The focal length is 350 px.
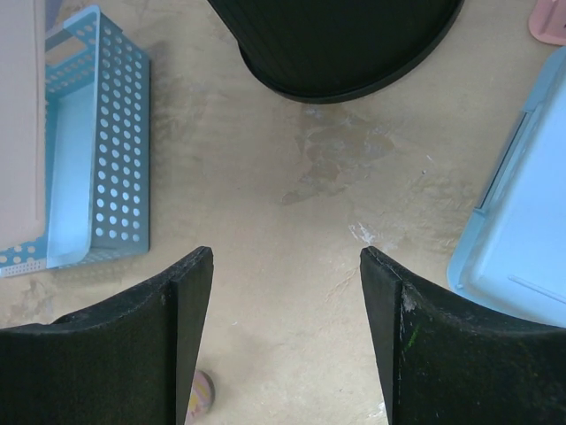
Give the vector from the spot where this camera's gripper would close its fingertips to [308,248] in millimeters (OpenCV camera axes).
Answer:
(19, 13, 171)

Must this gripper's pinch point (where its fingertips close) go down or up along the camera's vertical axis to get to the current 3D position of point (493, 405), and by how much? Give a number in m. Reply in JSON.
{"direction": "down", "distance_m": 0.016}

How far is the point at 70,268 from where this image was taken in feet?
1.499

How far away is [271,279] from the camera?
0.331m

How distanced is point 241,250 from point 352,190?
0.124 meters

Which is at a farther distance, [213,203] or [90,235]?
[213,203]

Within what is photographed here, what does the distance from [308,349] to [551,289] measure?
0.192 m

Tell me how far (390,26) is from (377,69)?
4.0 centimetres

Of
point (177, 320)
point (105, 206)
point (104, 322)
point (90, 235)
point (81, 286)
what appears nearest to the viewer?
point (104, 322)

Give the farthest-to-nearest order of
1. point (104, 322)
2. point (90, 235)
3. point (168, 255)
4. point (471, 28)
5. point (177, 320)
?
point (168, 255) > point (90, 235) > point (471, 28) > point (177, 320) > point (104, 322)

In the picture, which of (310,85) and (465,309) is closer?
(465,309)

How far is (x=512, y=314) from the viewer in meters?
0.191

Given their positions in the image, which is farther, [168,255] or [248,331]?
[168,255]

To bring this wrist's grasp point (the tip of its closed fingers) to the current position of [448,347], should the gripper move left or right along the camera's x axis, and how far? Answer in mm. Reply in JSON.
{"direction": "right", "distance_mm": 33}

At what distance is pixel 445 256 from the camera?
10.66 inches

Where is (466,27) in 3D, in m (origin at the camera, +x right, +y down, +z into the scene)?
(0.153, -0.163, 0.295)

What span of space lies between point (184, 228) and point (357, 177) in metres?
0.199

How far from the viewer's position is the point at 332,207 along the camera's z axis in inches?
12.51

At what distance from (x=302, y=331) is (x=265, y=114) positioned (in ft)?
0.726

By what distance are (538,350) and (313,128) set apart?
312mm

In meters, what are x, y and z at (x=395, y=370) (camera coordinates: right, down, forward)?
(0.031, 0.045, 0.101)

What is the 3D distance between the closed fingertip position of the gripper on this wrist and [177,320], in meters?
0.059

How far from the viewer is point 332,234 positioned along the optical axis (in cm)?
31.3

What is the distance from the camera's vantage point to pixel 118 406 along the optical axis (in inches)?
2.83

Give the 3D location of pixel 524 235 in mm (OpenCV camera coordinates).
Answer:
(124, 10, 181)

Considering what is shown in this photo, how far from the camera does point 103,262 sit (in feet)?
1.420

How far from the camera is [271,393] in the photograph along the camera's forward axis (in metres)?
0.310
